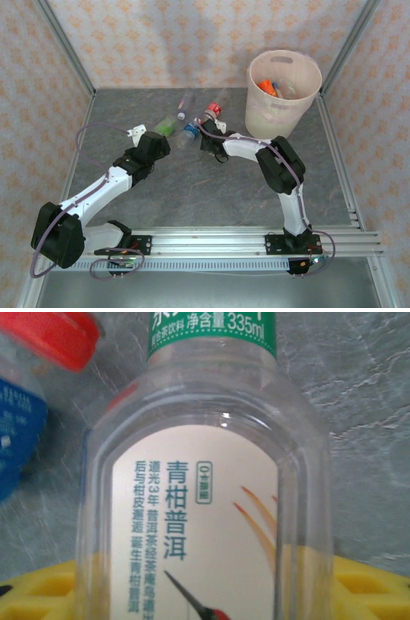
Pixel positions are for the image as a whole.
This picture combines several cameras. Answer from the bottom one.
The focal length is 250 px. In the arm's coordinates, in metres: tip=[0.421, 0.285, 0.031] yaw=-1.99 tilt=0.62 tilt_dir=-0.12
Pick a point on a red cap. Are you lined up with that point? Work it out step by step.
Red cap: pixel (54, 334)
Where the gripper would land if it went straight down: (208, 558)
Offset right in the picture ≈ -0.046 m
Offset up in the picture ≈ 0.077 m
Picture right, in the arm's axes = (cos(yaw), sin(yaw)) = (cos(-1.99), sin(-1.99)) = (-0.407, -0.913)
Picture up, in the arm's axes = (-sin(yaw), cos(yaw)) = (0.913, -0.407)
Move = offset right × picture right + offset up × picture up = -0.046 × (-0.407, -0.913) + 0.077 × (0.913, -0.407) = (0.089, 0.011) m
Target = tip + move = (0.421, 0.285) + (0.089, 0.011) = (0.510, 0.296) m
Distance to move = √(0.089² + 0.011²) = 0.090 m
Lined up (within 0.02 m)? 0.090 ≥ 0.02, so no
